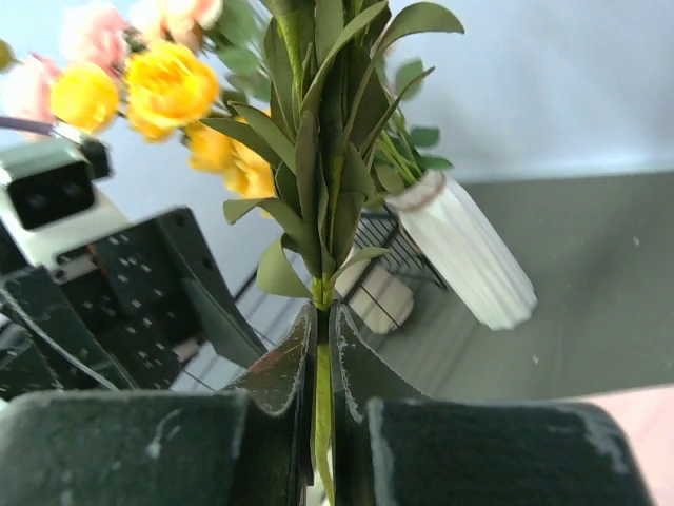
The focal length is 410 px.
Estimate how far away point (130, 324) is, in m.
0.25
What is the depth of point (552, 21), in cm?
50.1
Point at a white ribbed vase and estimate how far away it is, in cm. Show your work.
Pixel: (463, 253)
Edges: (439, 272), (495, 230)
Size in pixels = √((495 - 439)² + (272 - 230)²) = 70 px
Real size ≈ 7.9 cm
Depth = focal length × real size / size in pixels = 410 × 7.9 / 70 = 46.3 cm
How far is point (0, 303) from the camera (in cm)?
20.4
